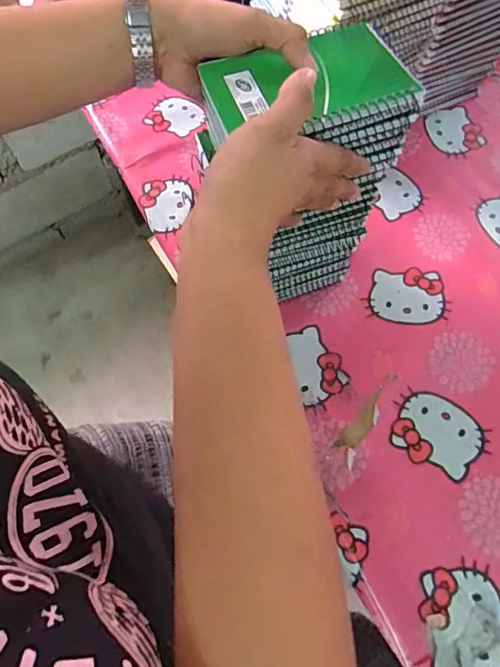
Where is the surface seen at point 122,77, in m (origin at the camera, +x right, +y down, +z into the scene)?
(-0.093, -0.187, 0.315)

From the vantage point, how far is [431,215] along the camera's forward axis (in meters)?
0.595

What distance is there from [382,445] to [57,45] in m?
0.459

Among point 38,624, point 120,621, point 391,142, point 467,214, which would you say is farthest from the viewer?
point 467,214

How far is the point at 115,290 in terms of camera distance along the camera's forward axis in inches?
51.89

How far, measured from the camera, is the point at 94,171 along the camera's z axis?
3.833 ft

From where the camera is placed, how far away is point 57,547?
25.6cm

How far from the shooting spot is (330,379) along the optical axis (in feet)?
1.741

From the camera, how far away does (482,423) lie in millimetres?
522

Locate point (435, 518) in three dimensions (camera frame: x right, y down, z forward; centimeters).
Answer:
(17.0, 16.4, 49.7)

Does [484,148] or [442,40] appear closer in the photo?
[442,40]

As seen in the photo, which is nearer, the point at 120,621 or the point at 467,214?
the point at 120,621

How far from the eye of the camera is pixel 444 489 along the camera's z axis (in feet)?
1.652

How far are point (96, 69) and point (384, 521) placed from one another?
1.523ft

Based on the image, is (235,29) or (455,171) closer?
(235,29)

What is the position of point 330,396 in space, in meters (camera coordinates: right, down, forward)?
(0.082, 0.059, 0.526)

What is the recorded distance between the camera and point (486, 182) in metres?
0.611

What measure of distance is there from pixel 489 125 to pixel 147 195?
0.473m

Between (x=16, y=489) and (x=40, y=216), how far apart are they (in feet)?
3.732

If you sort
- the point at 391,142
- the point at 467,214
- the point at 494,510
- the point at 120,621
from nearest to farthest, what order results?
the point at 120,621 < the point at 391,142 < the point at 494,510 < the point at 467,214

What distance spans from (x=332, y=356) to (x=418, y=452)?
0.121m

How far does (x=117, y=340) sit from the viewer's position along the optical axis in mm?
1292

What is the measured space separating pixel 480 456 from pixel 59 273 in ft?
3.776
